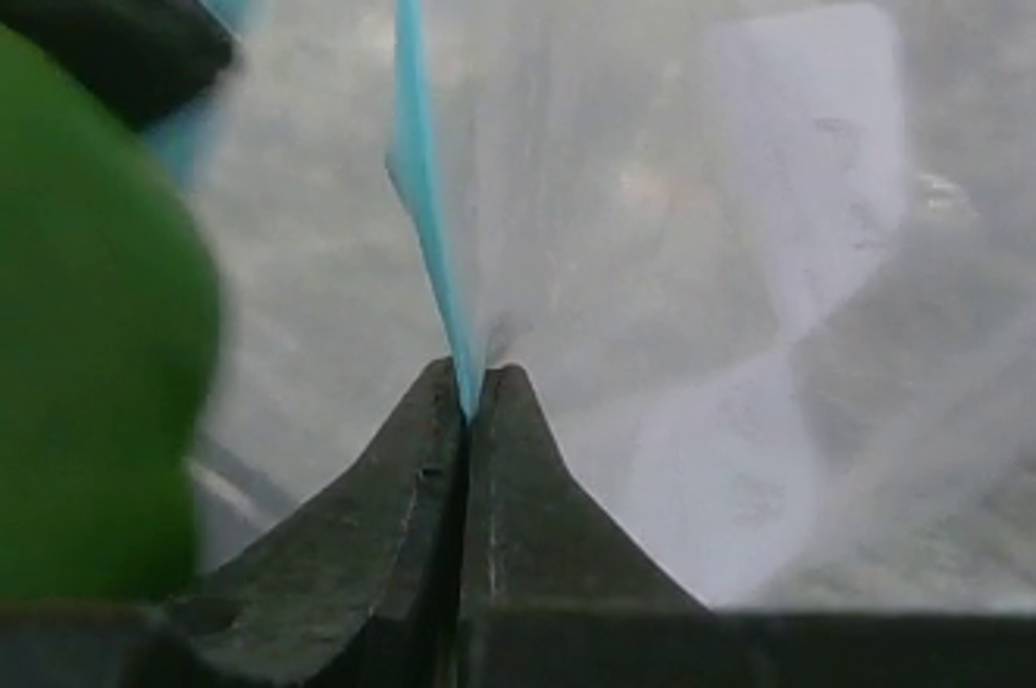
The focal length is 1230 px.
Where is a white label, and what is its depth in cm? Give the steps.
Pixel: (802, 86)
Endpoints: (796, 14), (844, 301)
Span in pixels = √((844 − 796)² + (301 − 14)²) = 291 px
Actual span ≈ 8.1 cm
Depth = focal length × actual span / span in pixels = 1230 × 8.1 / 291 = 34.2 cm
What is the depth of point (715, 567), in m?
0.372
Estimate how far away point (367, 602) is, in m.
0.078
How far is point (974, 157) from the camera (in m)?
0.329
